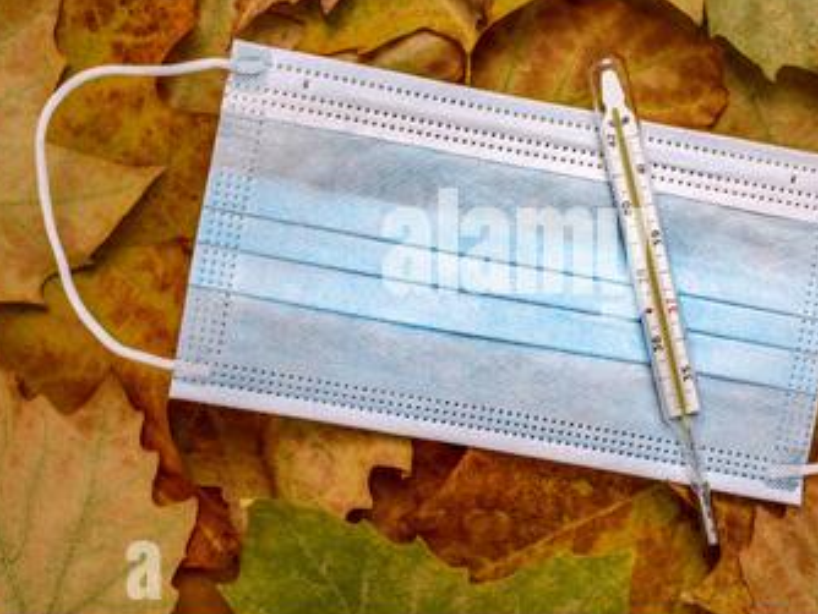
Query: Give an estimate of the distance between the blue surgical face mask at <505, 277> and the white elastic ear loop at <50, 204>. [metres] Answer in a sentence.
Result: A straight line from the blue surgical face mask at <505, 277> to the white elastic ear loop at <50, 204> would be 0.124 m long.
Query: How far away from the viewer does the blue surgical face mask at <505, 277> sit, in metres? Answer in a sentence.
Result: The camera is separated from the blue surgical face mask at <505, 277> by 0.553 m.
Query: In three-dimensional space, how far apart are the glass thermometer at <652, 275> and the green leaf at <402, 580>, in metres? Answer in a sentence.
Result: From the glass thermometer at <652, 275> to the green leaf at <402, 580> it is 0.107 m.
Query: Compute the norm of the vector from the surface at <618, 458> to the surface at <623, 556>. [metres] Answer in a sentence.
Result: From the surface at <618, 458> to the surface at <623, 556> it is 0.030 m.
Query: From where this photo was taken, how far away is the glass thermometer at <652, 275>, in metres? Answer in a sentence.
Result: From the lens, the glass thermometer at <652, 275> is about 0.552 m away.
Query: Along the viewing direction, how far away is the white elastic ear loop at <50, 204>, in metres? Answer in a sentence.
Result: The distance between the camera and the white elastic ear loop at <50, 204> comes out to 0.546 m.
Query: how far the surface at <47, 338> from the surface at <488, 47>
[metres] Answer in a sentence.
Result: Measured in 3D, the distance from the surface at <47, 338> to the surface at <488, 47> is 0.144 m.
